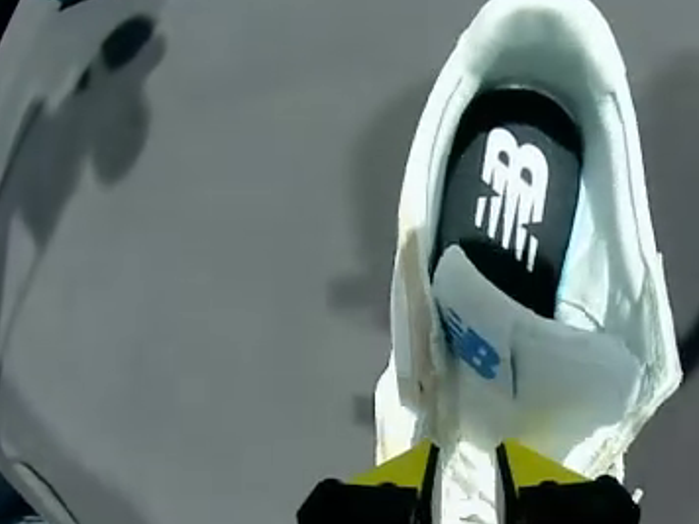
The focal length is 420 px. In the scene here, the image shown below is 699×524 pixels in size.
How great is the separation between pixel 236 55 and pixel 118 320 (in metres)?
0.204

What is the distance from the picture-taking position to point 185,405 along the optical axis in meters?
0.261

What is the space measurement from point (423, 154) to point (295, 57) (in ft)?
0.532

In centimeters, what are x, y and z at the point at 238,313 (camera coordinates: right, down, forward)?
(-6.9, 2.9, 24.7)

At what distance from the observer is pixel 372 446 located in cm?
22.0

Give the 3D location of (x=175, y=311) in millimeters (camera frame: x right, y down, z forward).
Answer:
(-119, 30, 263)

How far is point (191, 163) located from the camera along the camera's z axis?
26.4 cm

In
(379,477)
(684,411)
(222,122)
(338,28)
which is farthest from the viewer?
(222,122)

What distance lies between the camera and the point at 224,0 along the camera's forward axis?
0.881 feet

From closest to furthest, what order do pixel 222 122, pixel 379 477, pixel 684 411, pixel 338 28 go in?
pixel 379 477, pixel 684 411, pixel 338 28, pixel 222 122

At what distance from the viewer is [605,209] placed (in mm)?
115

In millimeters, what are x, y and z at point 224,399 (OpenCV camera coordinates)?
(-84, 84, 250)

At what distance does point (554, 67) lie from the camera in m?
0.113

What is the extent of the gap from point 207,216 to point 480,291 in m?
0.197

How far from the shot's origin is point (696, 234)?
16.9cm

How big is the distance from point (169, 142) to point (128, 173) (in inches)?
1.81

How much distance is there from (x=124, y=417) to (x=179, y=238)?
0.150m

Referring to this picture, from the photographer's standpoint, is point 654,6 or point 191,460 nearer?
point 654,6

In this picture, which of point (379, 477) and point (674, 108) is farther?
point (674, 108)

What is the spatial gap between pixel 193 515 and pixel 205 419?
0.294 feet

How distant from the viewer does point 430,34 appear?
0.219 meters

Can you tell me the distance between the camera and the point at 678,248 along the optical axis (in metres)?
0.172

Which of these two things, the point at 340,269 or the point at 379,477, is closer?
the point at 379,477
